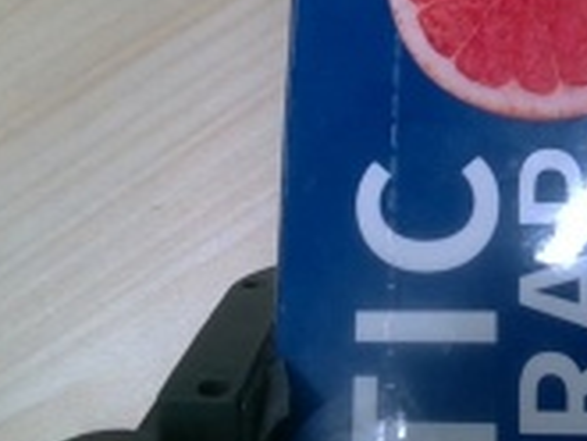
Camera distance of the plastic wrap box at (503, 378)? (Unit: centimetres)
Approx. 6.4 cm.
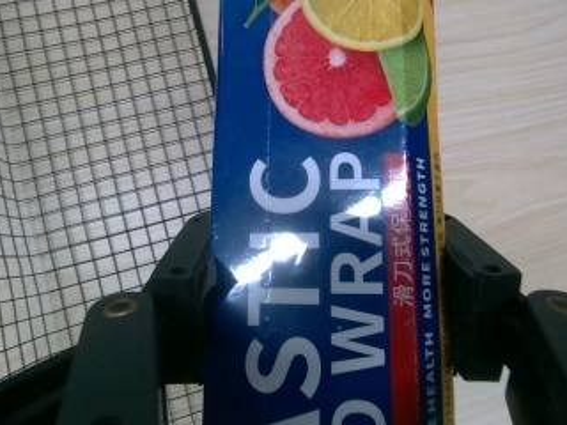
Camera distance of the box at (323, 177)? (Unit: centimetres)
Approx. 7.1 cm.
